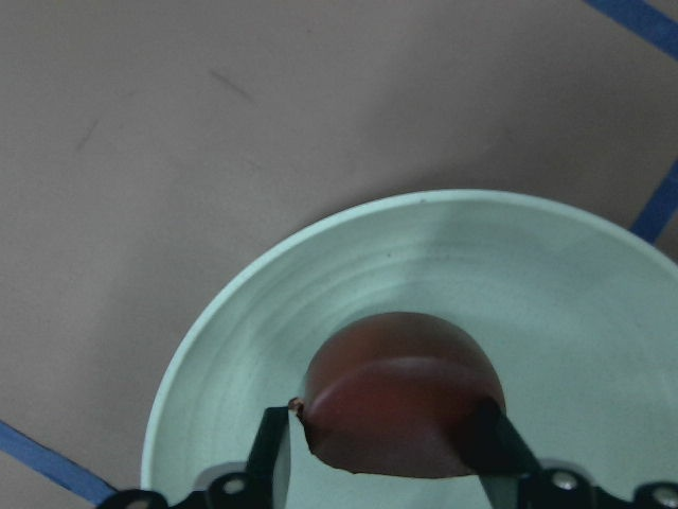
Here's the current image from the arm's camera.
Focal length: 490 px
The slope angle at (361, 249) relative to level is 44 deg.
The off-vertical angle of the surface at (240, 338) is 49 deg.
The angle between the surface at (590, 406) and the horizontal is 4 deg.
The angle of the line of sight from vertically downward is 7 deg.
